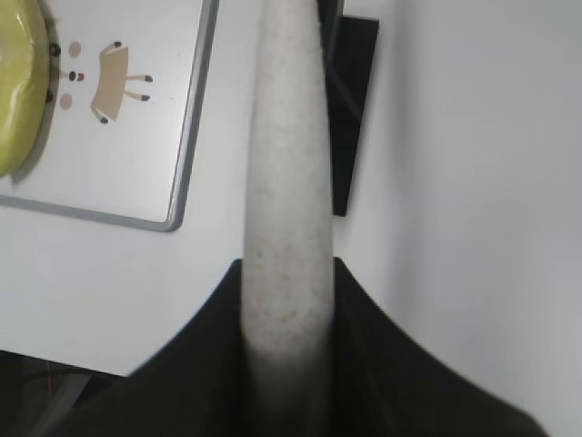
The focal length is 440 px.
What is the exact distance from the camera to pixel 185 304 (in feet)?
1.214

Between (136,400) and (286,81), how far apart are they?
0.066 meters

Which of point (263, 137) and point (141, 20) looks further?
point (141, 20)

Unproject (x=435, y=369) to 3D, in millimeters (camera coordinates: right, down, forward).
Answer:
(22, 26, 70)

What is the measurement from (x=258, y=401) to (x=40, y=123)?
35.6 cm

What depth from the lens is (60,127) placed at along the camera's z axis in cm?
37.2

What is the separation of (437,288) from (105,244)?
27.4cm

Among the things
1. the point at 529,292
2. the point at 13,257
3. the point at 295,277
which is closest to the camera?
the point at 295,277

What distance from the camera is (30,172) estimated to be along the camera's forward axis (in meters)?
0.375

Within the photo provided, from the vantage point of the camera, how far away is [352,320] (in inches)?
3.40

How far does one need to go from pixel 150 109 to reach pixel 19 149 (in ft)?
0.344

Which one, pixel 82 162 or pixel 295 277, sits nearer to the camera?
pixel 295 277

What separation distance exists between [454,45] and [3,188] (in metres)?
0.387

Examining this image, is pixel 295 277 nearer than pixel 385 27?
Yes

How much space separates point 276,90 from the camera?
9.5 cm

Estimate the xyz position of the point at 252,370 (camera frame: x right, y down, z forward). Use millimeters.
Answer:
(-8, 34, 90)

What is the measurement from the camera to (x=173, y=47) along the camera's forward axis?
364 mm

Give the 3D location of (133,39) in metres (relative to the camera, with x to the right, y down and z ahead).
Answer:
(-0.130, -0.132, 0.367)

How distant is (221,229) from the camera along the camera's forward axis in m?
0.369

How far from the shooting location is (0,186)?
377 mm

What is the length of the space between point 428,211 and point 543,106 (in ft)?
0.392

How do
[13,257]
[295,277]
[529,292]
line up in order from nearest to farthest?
1. [295,277]
2. [529,292]
3. [13,257]

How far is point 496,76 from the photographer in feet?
1.157
